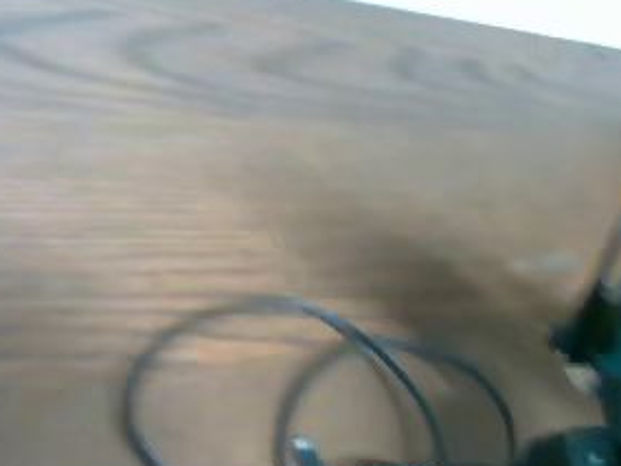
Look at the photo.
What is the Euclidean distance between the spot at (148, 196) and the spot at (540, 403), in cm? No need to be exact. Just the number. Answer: 30
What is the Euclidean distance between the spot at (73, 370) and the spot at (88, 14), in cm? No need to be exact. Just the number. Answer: 27
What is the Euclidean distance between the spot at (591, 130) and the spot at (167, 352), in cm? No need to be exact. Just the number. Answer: 53
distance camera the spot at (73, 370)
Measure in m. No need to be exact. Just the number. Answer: 0.38
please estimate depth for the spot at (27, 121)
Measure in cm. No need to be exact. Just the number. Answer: 46
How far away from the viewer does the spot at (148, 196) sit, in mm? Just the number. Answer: 465
